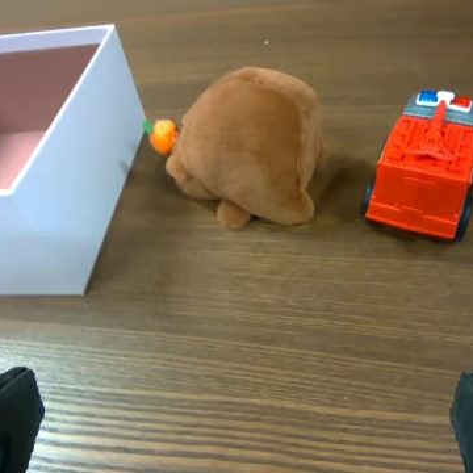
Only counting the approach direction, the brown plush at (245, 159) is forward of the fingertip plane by 18 centimeters.
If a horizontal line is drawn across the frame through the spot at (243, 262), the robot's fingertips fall below it.
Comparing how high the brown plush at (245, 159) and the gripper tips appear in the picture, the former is higher.
